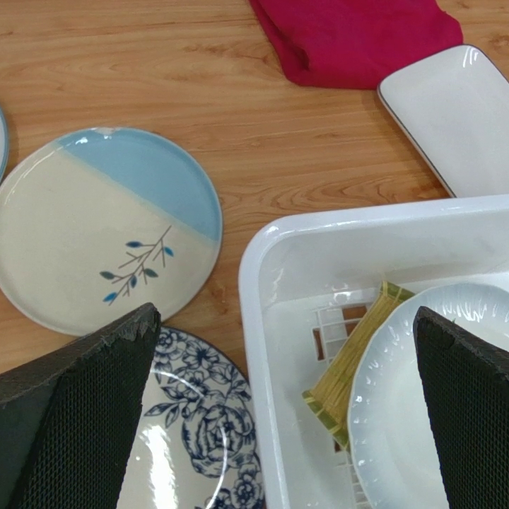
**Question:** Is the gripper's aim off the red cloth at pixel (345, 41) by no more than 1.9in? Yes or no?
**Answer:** No.

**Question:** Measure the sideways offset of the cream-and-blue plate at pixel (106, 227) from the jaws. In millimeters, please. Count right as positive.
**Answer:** -171

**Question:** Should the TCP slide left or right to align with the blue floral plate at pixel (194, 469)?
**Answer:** left

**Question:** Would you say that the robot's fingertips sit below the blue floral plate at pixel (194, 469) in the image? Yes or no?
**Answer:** No.

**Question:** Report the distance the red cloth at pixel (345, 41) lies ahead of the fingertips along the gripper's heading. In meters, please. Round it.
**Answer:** 0.41

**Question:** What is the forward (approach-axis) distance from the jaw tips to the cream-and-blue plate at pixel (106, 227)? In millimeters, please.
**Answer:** 216

